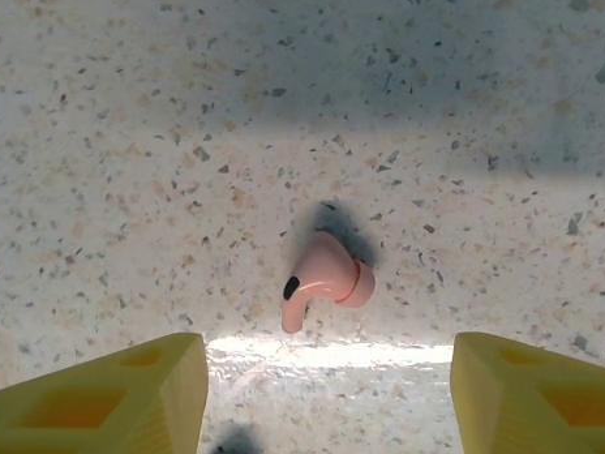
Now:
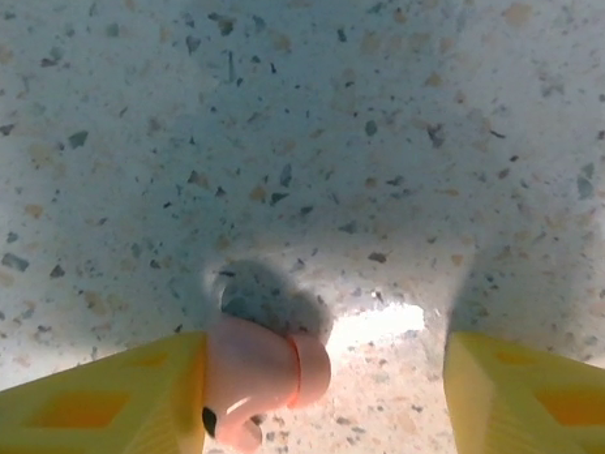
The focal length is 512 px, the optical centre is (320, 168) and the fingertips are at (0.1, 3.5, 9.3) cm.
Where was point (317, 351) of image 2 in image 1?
[369, 276]
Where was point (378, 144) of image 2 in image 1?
[455, 156]
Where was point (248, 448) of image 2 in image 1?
[298, 326]
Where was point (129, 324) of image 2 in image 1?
[254, 219]
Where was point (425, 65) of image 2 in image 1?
[500, 119]
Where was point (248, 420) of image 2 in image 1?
[308, 304]
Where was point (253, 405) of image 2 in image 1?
[322, 288]
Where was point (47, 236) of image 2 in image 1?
[230, 145]
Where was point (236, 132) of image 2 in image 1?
[374, 120]
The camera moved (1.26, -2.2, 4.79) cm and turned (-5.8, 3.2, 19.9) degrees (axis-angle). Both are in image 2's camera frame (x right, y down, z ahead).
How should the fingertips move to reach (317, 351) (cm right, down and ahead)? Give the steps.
Match in image 1: (369, 276)
Lens distortion: small
Corrected for the turn = (369, 276) rotated by (5.8, -3.2, -19.9) degrees = (365, 206)
Disparity in y = 206 − 351 = -145 px
Pixels from centre = 206 − 168 = 38 px
Depth = (focal length × move down − pixels from centre × move ahead) / disparity = (512 × (-2.2) − 38 × 4.79) / (-145) = (-1126.4 − 182.02) / (-145) = -1308.42 / (-145) = 9.0 cm
Right of the camera = (x − centre x) × depth / focal length = (317 − 320) × 9.0 / 512 = -0.1 cm
Down from the camera = (y − centre y) × depth / focal length = (351 − 168) × 9.0 / 512 = 3.2 cm
From the fingertips = (right, down, depth) − fingertips = (-0.1, 3.2, 9.0) − (0.1, 3.5, 9.3) = (-0.2, -0.3, -0.3) cm
Between the fingers? yes
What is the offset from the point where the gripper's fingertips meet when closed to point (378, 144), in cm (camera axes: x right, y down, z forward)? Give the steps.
Match in image 1: (455, 156)
Lens distortion: small
Corrected for the turn = (455, 156) rotated by (5.8, -3.2, -19.9) degrees = (406, 65)
Disparity in y = 65 − 144 = -79 px
Pixels from centre = 65 − 168 = -103 px
Depth = (focal length × move down − pixels from centre × move ahead) / disparity = (512 × (-2.2) − (-103) × 4.79) / (-79) = (-1126.4 − (-493.37)) / (-79) = -633.03 / (-79) = 8.0 cm
Right of the camera = (x − centre x) × depth / focal length = (378 − 320) × 8.0 / 512 = 0.9 cm
Down from the camera = (y − centre y) × depth / focal length = (144 − 168) × 8.0 / 512 = -0.4 cm
From the fingertips = (right, down, depth) − fingertips = (0.9, -0.4, 8.0) − (0.1, 3.5, 9.3) = (0.8, -3.9, -1.3) cm
Between the fingers? no
